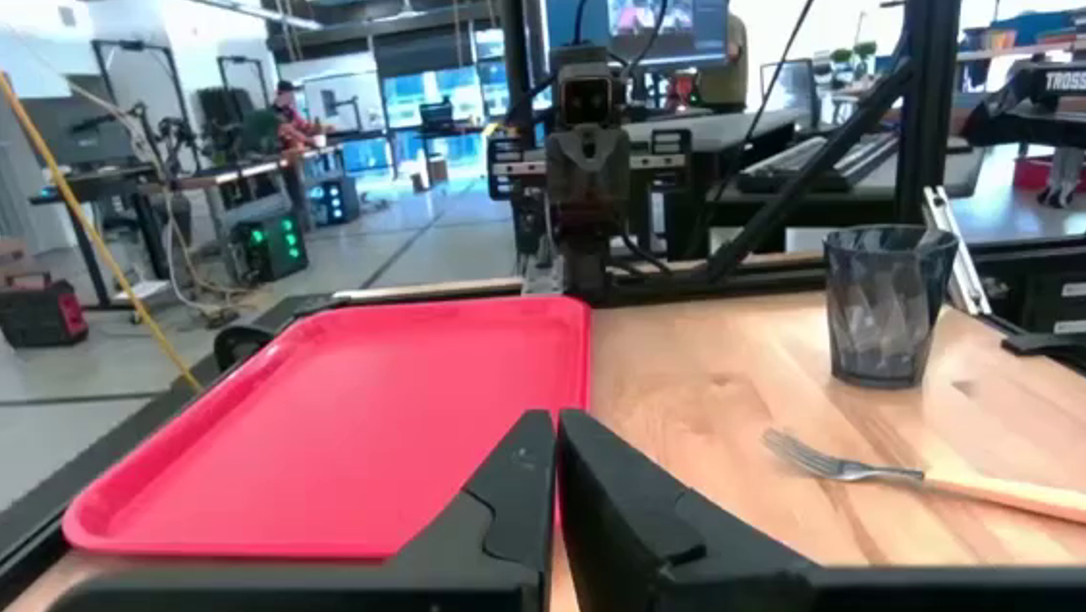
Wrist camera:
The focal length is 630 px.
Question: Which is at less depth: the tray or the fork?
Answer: The fork

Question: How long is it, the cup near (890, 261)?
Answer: 0.133 m

